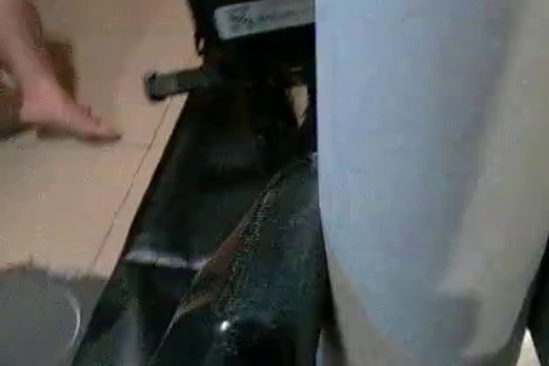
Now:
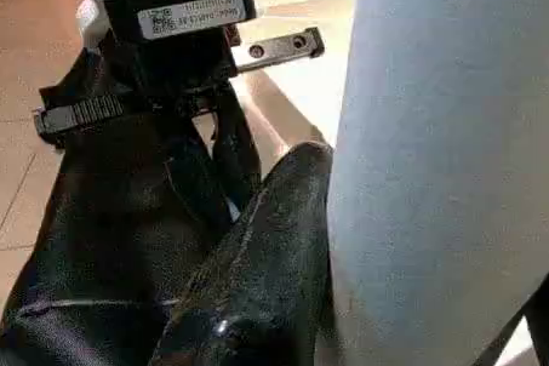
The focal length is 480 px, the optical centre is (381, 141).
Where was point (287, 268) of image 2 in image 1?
on the gripper
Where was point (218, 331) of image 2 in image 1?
on the gripper
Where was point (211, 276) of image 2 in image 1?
on the gripper
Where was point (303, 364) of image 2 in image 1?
on the gripper
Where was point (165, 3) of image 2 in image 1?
out of view
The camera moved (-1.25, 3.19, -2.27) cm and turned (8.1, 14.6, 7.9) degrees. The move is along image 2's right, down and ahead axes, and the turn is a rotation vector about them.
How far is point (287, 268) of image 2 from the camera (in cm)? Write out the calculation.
Same point in image 1: it moves with the camera, so can't triangulate
Estimated depth ≈ 6.4 cm
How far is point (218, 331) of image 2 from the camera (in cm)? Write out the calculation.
Same point in image 1: it moves with the camera, so can't triangulate
Estimated depth ≈ 5.4 cm
